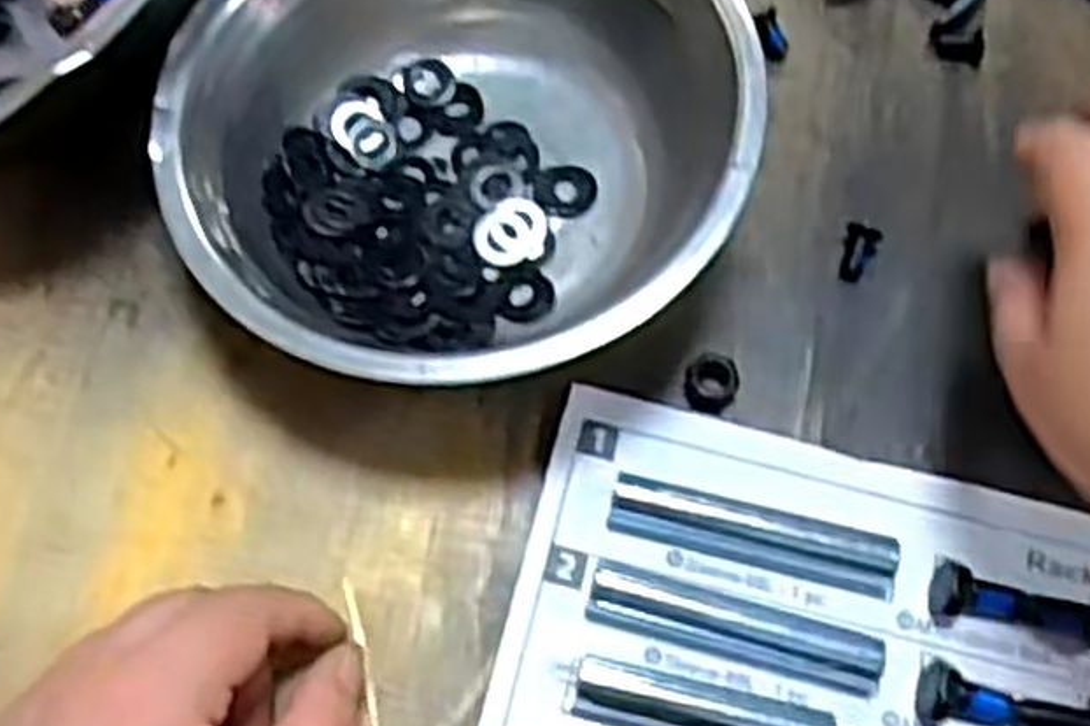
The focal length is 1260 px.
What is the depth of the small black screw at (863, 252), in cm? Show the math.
Opposite edges: (865, 224), (847, 284)
Actual span ~ 2.2 cm
Apparent span = sqrt((865 - 847)**2 + (284 - 224)**2) = 63 px
Depth = focal length * actual span / apparent span = 1260 * 2.2 / 63 = 44.0 cm
